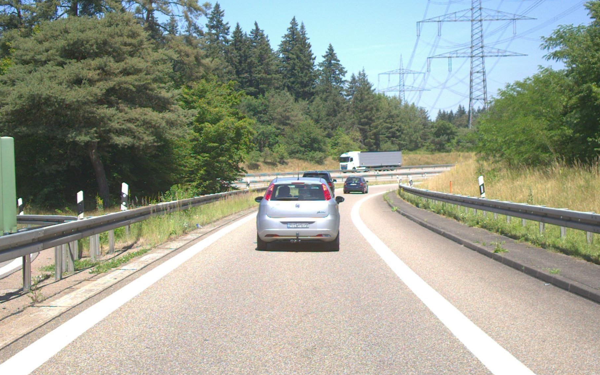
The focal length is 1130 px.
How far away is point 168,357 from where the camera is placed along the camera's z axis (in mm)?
9345

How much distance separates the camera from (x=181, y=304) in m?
13.0

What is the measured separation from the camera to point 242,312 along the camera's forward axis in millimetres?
12377

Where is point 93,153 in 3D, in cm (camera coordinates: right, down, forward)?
(-915, -148, 4999)

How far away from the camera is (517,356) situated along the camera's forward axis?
9519 mm

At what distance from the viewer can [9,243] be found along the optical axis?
1316 centimetres

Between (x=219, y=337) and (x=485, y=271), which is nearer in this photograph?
(x=219, y=337)

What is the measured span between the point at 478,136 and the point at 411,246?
39127 millimetres

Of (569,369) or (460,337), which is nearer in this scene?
(569,369)

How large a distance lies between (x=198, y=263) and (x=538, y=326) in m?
8.55

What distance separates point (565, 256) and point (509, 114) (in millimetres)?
46994

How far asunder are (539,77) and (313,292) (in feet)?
143

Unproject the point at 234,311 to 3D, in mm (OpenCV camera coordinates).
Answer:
(-713, 1358, 12393)

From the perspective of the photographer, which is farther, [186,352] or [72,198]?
[72,198]

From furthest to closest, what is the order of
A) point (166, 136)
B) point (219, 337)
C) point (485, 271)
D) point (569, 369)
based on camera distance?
point (166, 136), point (485, 271), point (219, 337), point (569, 369)

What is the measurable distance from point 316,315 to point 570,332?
108 inches

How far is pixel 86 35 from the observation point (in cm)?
4902

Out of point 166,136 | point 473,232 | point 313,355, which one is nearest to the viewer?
point 313,355

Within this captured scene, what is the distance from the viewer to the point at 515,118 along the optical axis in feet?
213

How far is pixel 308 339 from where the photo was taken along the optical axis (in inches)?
408

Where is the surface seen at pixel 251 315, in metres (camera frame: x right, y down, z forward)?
(-0.52, 1.37, 12.10)

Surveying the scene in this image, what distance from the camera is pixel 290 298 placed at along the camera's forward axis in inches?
545

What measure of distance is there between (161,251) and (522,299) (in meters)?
9.27
